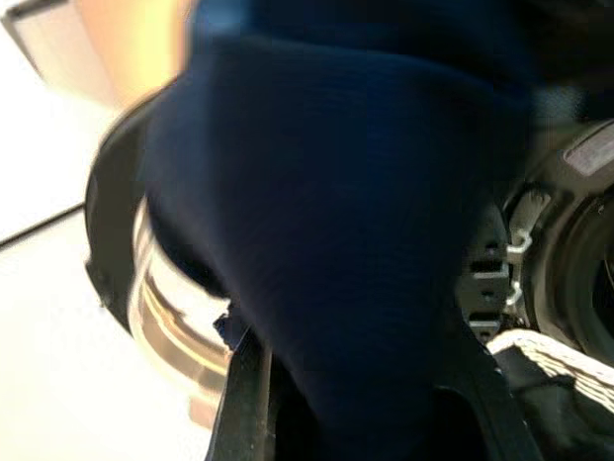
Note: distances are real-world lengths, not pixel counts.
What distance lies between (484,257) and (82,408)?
802 mm

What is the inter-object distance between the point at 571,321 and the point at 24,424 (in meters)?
0.933

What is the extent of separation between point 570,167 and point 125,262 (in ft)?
1.314

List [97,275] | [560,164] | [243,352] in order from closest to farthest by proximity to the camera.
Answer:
[243,352] < [560,164] < [97,275]

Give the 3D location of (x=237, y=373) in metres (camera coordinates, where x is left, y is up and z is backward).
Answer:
(0.014, -0.029, -0.077)

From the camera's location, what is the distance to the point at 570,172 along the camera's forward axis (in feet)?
0.942

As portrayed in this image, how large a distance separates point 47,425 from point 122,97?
66.7cm

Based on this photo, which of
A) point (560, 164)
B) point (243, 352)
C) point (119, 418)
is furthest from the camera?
point (119, 418)

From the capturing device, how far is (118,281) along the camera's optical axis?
40.3 cm

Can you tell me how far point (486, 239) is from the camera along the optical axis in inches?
12.18

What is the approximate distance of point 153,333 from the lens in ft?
1.145

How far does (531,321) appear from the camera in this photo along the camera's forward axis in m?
0.380

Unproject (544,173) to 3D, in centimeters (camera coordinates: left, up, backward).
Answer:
(-18.4, 4.4, -30.0)

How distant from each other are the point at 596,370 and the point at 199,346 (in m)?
0.364

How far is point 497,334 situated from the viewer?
37.4cm

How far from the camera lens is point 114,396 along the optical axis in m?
0.761

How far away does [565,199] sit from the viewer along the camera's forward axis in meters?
0.302

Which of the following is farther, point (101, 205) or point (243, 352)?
point (101, 205)

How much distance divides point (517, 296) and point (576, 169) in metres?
0.134

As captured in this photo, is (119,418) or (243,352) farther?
(119,418)

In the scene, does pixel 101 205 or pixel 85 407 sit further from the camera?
pixel 85 407

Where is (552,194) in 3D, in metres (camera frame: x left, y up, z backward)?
(-0.194, 0.029, -0.306)

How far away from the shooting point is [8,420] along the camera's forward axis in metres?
0.749
